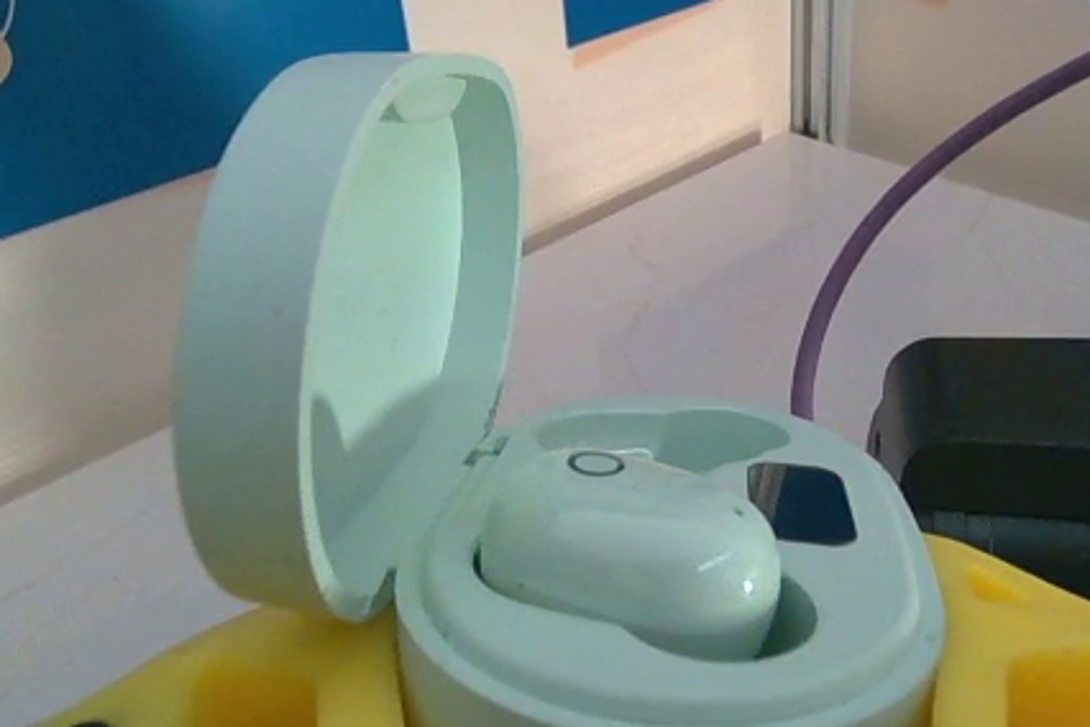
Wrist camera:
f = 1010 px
- Length of the seated bud at column 620, row 556 (longest side)?
- 2.1 cm
- What distance separates the open case at column 671, row 659 from the camera?
a) 12.1 cm
b) 6.0 cm
- b
- Give me the direct distance from the open case at column 671, row 659 to the seated bud at column 620, row 556.
- 0.7 cm
